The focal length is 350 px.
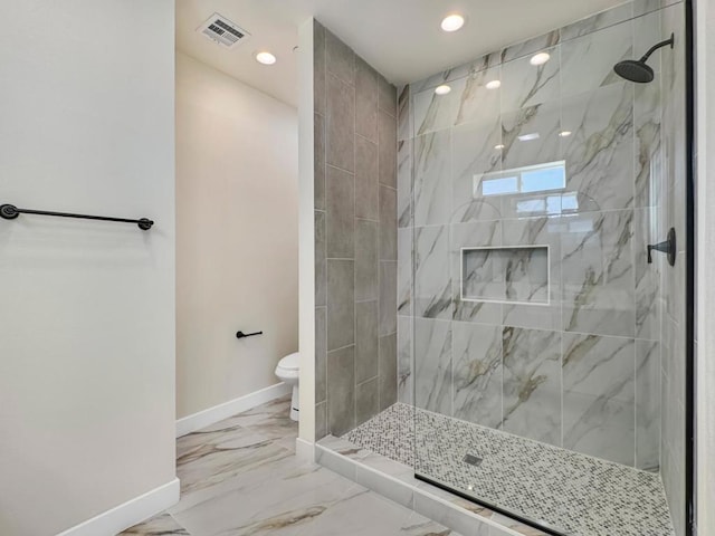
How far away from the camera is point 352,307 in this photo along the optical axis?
7.74 ft

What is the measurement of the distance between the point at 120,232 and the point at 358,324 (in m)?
1.48

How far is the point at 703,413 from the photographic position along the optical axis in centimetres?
100

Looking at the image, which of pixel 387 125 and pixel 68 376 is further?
pixel 387 125

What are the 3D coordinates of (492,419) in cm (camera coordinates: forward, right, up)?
(226, 88, -99)

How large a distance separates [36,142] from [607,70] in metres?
2.71

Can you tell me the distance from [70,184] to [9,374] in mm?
734

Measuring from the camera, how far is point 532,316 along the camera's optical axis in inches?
85.2

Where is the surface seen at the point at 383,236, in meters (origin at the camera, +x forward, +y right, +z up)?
(2.68, 0.20, 0.25)

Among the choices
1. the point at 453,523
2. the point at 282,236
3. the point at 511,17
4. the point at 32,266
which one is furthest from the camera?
the point at 282,236

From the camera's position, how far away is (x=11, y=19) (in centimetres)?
124

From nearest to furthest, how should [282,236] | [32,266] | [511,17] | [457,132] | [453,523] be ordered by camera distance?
[32,266]
[453,523]
[511,17]
[457,132]
[282,236]

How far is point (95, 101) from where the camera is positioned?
144 centimetres

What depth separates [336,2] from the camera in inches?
75.4

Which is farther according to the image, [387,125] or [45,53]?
[387,125]

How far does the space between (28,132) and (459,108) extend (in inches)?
90.3

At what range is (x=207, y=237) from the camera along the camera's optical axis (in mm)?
2525

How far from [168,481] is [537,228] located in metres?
2.41

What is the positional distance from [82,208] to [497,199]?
86.9 inches

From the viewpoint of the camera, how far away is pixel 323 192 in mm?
2113

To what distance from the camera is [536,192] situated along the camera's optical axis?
6.88 feet

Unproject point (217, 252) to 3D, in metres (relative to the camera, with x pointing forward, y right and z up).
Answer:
(2.60, -1.05, 0.11)

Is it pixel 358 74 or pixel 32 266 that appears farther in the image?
pixel 358 74
